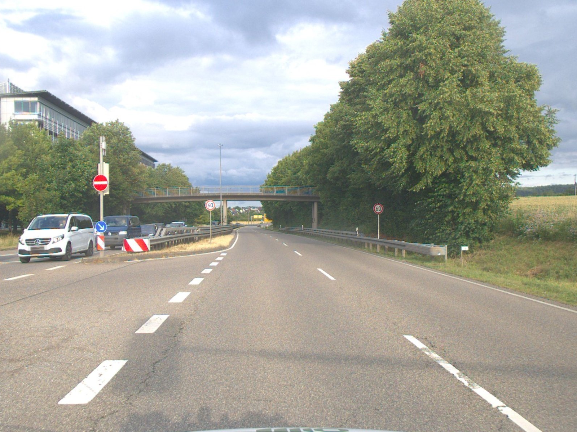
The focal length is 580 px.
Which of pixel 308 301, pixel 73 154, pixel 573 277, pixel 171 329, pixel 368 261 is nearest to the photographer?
pixel 171 329

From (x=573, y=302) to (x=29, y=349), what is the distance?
10.0 meters

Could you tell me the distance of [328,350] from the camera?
275 inches

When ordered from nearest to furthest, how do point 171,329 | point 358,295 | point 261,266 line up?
point 171,329 < point 358,295 < point 261,266

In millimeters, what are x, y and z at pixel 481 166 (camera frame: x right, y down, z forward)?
(8430, -2066, 25668)

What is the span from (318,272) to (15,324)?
1056 cm

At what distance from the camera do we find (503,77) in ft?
95.7

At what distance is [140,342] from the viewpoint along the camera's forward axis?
728 cm

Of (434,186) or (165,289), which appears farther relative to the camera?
(434,186)

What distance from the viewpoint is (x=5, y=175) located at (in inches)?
2189

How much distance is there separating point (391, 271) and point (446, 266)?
2990mm

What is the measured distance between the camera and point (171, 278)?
15114 millimetres

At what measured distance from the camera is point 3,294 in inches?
474

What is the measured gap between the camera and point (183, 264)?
19870mm

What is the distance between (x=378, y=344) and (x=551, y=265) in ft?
48.0

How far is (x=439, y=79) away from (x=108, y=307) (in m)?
21.0

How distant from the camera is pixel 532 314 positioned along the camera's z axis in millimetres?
9870

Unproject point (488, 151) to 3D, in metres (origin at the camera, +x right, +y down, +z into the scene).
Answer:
(9.16, -2.80, 26.92)

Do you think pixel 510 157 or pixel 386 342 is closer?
pixel 386 342

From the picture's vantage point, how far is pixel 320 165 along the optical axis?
228 ft

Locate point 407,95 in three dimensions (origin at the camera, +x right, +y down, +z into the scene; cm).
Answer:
(548, -530, 2690)

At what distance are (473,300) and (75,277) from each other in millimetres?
10043

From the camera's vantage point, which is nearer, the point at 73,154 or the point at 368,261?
the point at 368,261
